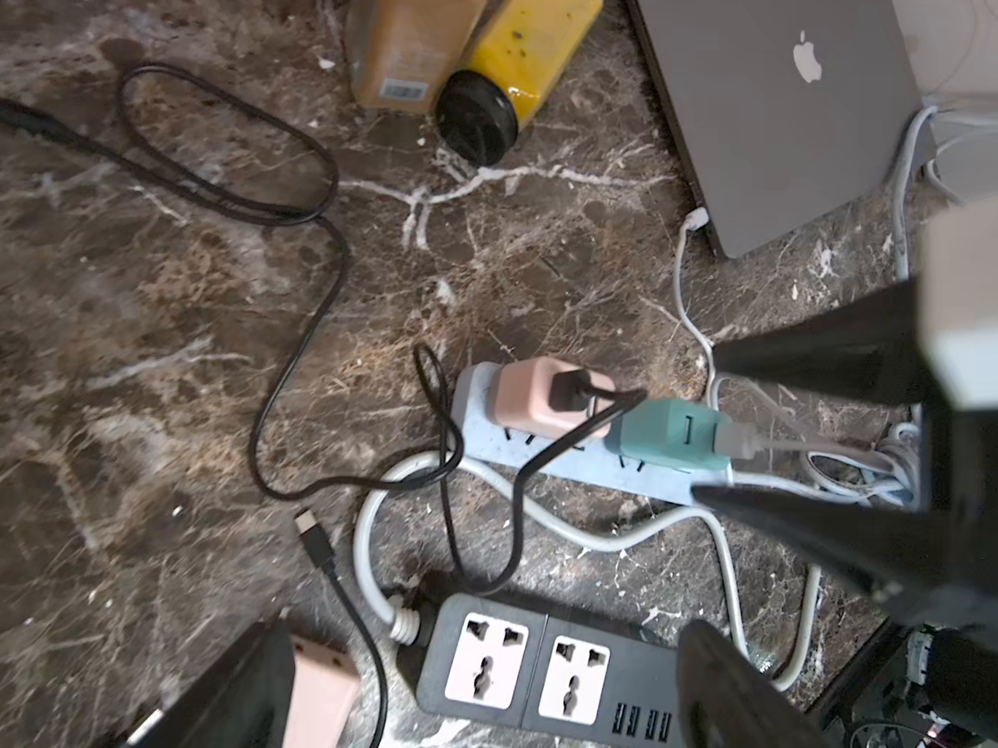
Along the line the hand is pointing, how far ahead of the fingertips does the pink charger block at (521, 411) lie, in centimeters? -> 10.8
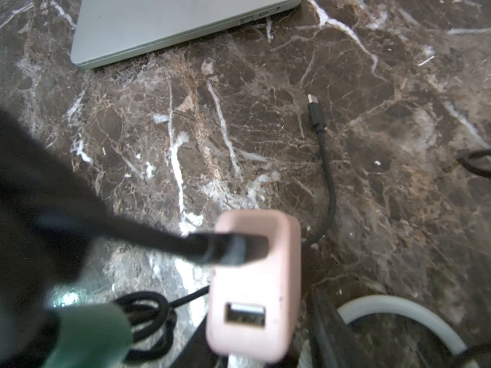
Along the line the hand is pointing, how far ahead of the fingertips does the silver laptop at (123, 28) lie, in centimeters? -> 15.9
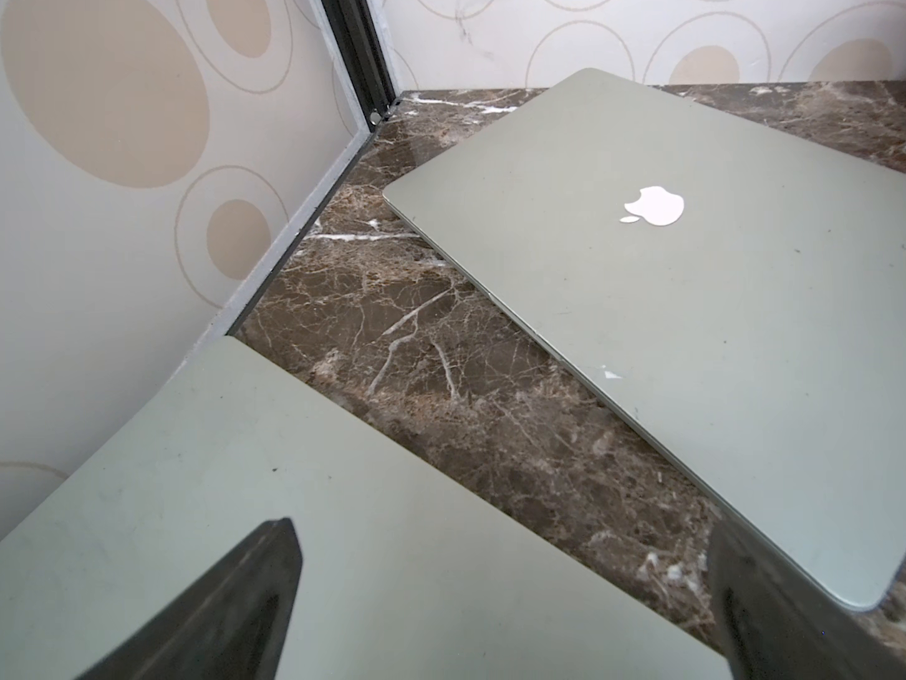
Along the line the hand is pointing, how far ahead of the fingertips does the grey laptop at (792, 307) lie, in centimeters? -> 10.6
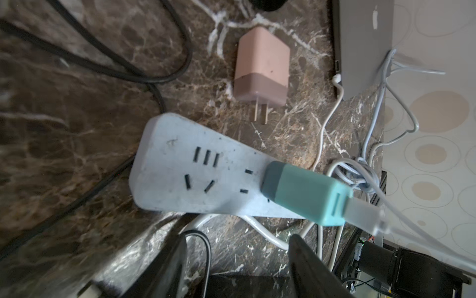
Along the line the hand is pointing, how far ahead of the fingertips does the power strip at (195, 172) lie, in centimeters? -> 1.2
